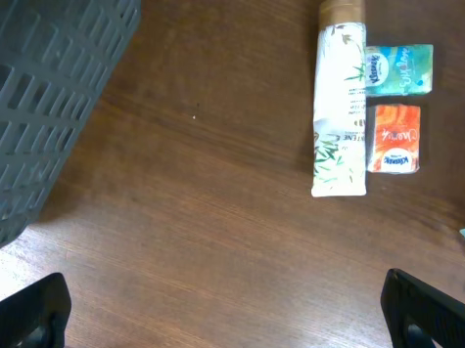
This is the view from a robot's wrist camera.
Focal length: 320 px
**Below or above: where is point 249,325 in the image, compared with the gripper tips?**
In the image, point 249,325 is below the gripper tips.

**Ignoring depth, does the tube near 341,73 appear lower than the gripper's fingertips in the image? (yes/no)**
No.

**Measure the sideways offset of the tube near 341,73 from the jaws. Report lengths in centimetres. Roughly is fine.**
Just about 12 cm right.

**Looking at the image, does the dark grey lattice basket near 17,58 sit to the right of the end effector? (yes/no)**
no

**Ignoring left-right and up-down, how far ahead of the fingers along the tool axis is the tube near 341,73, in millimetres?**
About 273 mm, forward only.

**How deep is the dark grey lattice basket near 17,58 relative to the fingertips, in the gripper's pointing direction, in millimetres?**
The dark grey lattice basket near 17,58: 141 mm.

